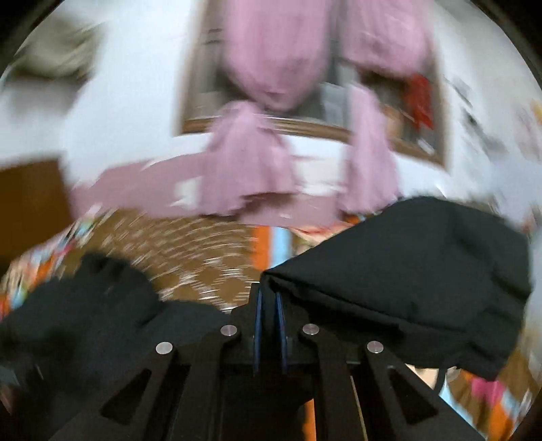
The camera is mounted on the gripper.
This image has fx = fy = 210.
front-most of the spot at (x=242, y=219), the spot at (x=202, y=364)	spot at (x=202, y=364)
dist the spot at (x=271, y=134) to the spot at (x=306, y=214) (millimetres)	451
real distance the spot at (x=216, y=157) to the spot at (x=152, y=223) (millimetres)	425
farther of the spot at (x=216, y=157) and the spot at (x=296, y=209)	spot at (x=296, y=209)
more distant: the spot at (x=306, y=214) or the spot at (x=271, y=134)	spot at (x=306, y=214)
